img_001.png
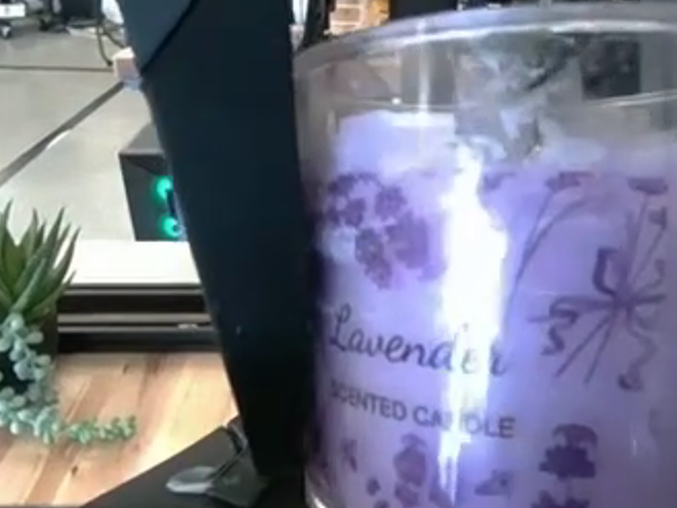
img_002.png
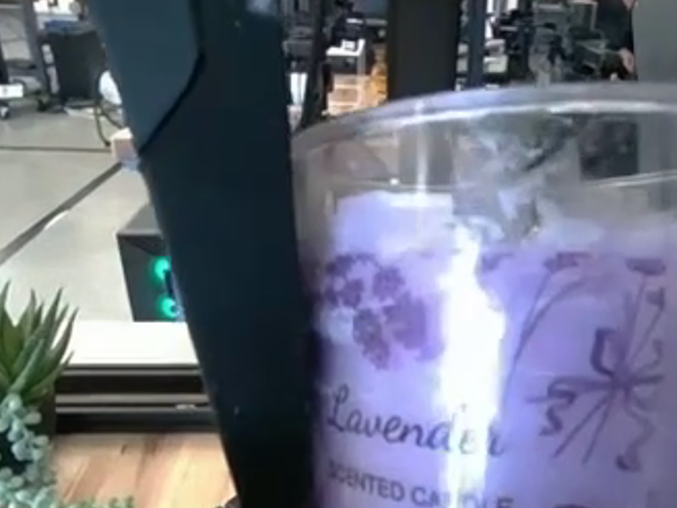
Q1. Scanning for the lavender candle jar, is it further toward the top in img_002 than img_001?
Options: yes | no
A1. no

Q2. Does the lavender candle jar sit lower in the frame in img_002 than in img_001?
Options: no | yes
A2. yes

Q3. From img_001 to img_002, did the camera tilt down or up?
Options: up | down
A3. up

